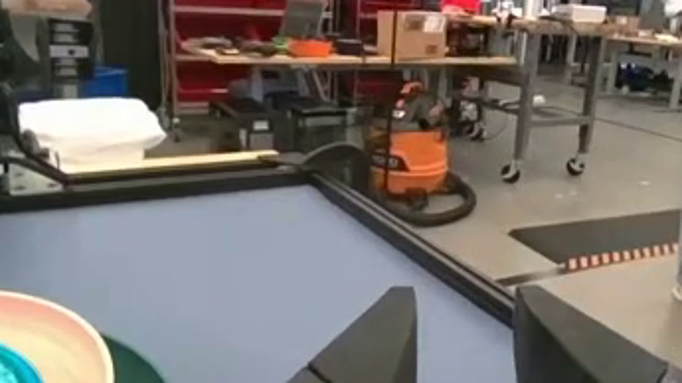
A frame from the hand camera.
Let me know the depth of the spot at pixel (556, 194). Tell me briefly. Looks like 356.4 cm.
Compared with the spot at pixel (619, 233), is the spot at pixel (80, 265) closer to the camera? yes
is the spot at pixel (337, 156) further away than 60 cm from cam yes
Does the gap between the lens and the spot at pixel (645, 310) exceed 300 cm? no
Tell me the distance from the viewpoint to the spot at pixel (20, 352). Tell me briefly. Its depth is about 31.6 cm.
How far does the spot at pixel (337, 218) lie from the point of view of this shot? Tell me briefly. Close to 70.2 cm.
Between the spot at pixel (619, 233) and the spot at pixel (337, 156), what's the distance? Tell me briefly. That's roughly 255.3 cm.
